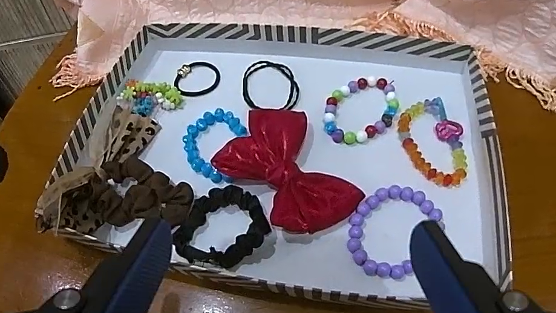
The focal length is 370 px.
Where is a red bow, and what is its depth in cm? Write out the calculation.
Location: (293, 177)
Endpoints: (248, 129), (341, 221)
Apparent size = √((341 − 248)² + (221 − 129)²) = 131 px
Real size ≈ 9.8 cm
Distance from the camera = focal length × real size ÷ apparent size = 370 × 9.8 ÷ 131 = 27.7 cm
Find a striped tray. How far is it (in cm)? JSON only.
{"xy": [305, 35], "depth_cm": 34.0}
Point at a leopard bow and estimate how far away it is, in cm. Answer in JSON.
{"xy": [129, 135], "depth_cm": 29.5}
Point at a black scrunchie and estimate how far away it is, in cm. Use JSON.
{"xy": [196, 238], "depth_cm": 25.1}
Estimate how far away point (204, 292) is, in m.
0.228
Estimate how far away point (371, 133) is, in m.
0.291
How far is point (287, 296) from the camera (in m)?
0.222
